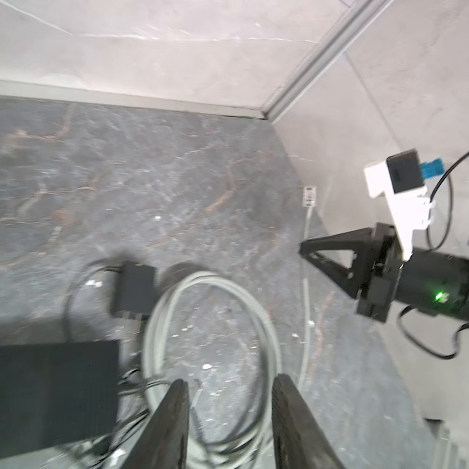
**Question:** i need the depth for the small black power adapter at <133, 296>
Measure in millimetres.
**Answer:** 280 mm

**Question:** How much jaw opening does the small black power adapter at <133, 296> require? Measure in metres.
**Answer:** 0.040 m

